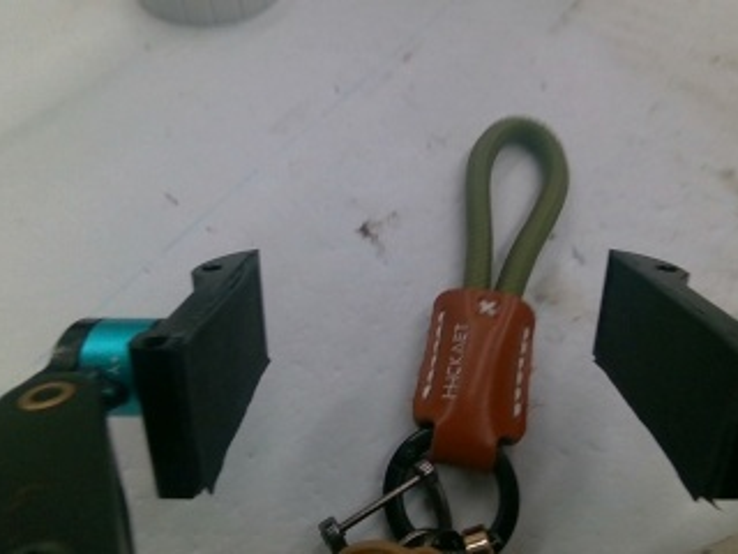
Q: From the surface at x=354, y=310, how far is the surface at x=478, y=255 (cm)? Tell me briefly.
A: The estimated distance from the surface at x=478, y=255 to the surface at x=354, y=310 is 3.6 centimeters.
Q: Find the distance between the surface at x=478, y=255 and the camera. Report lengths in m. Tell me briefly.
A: From the lens, the surface at x=478, y=255 is about 0.131 meters away.
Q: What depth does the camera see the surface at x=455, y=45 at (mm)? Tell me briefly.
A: Measured from the camera, the surface at x=455, y=45 is 183 millimeters away.
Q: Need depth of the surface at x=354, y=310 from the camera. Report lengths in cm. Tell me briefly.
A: The surface at x=354, y=310 sits 12.9 centimeters from the camera.
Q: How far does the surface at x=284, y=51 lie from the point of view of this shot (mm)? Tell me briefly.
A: The depth of the surface at x=284, y=51 is 180 millimeters.
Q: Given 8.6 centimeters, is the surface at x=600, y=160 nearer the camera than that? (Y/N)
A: N
